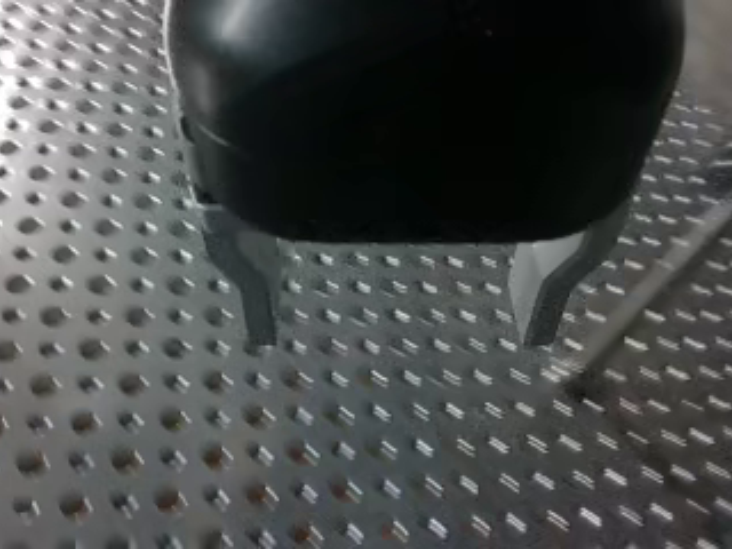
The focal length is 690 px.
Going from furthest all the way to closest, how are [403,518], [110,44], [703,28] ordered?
[703,28] > [110,44] > [403,518]

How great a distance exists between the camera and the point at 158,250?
27.4 cm

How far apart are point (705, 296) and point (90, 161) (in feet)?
0.906

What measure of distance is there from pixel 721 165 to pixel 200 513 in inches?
7.26

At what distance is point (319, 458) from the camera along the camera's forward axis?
237 millimetres

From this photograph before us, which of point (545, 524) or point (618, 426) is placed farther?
point (618, 426)

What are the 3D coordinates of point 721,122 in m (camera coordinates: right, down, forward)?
(0.199, -0.085, 0.398)

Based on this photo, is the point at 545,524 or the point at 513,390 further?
the point at 513,390

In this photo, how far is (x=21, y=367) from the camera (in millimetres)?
235

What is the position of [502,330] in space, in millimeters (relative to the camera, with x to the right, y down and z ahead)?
(55, 23, 284)

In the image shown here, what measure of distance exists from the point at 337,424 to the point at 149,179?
0.445 feet

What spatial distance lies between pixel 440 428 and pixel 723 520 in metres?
0.108

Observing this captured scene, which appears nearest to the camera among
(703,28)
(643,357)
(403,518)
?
(403,518)

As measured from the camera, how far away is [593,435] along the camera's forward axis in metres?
0.264

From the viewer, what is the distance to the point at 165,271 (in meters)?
0.268

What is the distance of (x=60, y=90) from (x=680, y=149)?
0.311 metres

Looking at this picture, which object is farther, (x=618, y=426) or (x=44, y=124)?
(x=44, y=124)

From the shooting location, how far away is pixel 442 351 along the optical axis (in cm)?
27.2

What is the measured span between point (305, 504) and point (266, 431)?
0.029 m

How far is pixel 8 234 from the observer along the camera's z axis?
0.868 ft

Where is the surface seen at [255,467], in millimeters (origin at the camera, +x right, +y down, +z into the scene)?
(-37, 65, 231)

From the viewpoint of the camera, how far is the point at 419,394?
0.259 metres

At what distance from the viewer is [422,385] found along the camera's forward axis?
0.261 metres
